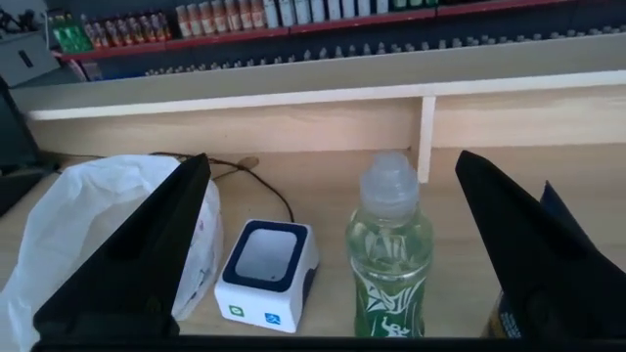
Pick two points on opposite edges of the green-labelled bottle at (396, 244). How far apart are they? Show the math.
True size ≈ 6.2 cm
Endpoints: (347, 244), (432, 244)
Apparent size = 432 − 347 = 85 px
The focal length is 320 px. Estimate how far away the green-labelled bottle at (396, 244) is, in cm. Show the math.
Depth = focal length × true size ÷ apparent size = 320 × 6.2 ÷ 85 = 23.3 cm
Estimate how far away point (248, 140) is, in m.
0.67
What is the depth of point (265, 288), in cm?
34.8
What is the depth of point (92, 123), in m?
0.72
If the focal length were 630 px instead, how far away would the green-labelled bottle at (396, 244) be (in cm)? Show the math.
Depth = focal length × true size ÷ apparent size = 630 × 6.2 ÷ 85 = 46.0 cm
